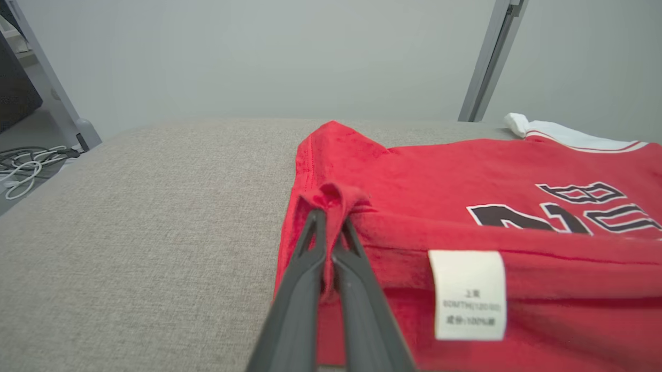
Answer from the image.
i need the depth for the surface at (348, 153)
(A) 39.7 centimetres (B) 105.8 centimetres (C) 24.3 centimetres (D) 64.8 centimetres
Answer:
(C)
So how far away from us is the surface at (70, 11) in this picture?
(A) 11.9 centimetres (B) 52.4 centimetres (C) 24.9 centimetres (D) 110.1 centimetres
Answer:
(B)
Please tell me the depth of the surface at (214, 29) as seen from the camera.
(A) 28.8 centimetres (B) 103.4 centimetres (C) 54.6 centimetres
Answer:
(C)
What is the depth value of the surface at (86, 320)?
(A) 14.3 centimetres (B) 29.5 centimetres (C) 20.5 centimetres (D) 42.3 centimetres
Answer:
(A)
